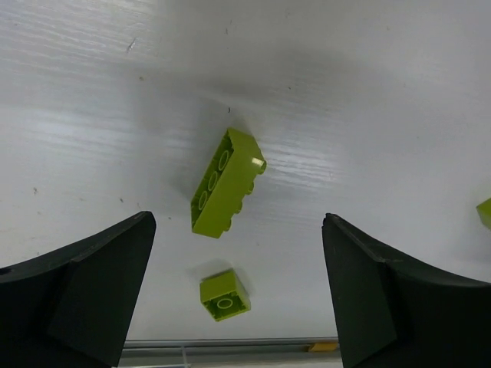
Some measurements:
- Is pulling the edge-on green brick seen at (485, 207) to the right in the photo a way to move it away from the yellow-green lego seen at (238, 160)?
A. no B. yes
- B
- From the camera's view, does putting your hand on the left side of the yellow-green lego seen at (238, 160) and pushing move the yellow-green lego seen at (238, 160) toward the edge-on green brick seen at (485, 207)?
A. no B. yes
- B
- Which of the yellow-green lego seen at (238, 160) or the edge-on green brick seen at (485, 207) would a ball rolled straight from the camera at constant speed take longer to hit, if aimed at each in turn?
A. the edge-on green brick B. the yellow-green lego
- A
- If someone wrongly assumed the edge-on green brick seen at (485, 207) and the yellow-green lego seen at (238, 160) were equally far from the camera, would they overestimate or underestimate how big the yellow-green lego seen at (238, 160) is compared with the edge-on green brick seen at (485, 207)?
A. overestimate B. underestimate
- A
